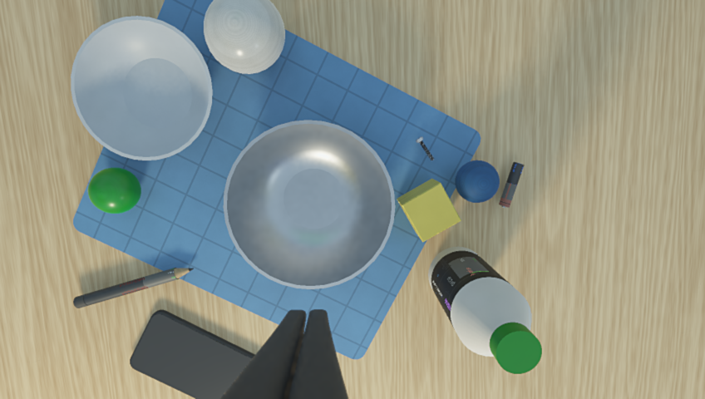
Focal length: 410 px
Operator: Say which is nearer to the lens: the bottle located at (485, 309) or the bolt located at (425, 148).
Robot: bottle
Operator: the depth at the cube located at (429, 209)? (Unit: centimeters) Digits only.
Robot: 36.9
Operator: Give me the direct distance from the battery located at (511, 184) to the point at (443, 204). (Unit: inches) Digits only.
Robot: 3.2
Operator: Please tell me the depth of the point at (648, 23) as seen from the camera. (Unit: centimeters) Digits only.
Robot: 38.8
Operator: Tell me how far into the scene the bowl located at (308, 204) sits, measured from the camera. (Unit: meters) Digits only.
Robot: 0.403
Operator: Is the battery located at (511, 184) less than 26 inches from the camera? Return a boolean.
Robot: true
